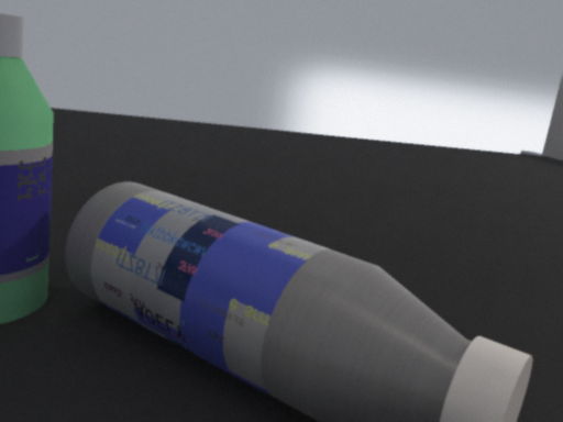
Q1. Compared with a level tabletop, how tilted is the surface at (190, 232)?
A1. Roughly 32 deg

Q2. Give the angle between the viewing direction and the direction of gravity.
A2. Roughly 75 deg

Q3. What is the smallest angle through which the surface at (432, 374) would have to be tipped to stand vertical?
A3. Roughly 31 deg

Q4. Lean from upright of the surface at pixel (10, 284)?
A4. Roughly 1 deg

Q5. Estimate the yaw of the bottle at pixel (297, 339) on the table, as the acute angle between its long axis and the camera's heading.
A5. Roughly 56 deg

